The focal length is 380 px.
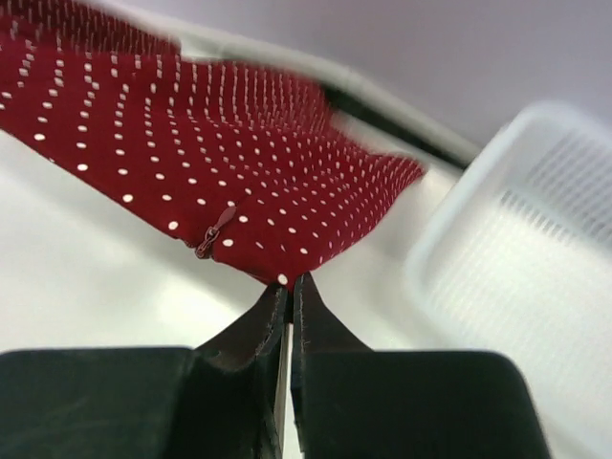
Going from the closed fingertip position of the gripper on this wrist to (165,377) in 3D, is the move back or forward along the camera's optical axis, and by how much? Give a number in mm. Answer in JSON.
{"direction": "back", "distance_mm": 117}

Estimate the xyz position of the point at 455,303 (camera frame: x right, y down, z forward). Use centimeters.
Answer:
(16.0, 7.7, 40.8)

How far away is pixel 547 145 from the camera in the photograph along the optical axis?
39.6 cm

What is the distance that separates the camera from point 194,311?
399mm

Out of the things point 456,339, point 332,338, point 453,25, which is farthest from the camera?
point 453,25

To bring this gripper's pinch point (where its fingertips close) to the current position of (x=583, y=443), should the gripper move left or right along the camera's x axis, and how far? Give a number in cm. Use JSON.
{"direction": "right", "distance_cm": 20.6}

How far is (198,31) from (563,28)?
45.5 centimetres

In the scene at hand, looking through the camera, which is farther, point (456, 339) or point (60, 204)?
point (60, 204)

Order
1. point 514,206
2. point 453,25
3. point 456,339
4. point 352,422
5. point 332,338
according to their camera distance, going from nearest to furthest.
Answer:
point 352,422, point 332,338, point 456,339, point 453,25, point 514,206

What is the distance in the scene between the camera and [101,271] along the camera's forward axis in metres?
0.412

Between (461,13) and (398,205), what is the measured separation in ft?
0.668

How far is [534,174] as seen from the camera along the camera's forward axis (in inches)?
16.90

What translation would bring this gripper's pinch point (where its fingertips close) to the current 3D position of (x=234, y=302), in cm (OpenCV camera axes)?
(-7.3, 5.6, 25.5)

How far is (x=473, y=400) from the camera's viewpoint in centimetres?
3.1

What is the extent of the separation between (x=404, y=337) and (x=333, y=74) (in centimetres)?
35.7

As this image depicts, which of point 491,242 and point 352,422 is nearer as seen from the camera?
point 352,422

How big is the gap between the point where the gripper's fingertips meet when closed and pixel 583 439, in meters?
0.273

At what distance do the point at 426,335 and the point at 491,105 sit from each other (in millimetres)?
267

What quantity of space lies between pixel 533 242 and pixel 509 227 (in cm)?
3.1

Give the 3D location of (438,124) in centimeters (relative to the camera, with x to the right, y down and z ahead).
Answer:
(17.2, -14.2, 49.6)

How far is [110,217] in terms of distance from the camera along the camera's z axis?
43.5cm

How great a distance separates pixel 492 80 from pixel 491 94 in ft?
0.060

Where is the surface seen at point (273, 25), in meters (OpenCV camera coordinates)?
(-0.046, -0.272, 0.493)

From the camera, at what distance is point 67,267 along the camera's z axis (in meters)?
0.413

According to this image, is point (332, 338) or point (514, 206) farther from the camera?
point (514, 206)

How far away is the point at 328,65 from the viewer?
0.514 meters

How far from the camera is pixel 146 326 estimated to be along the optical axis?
1.288ft
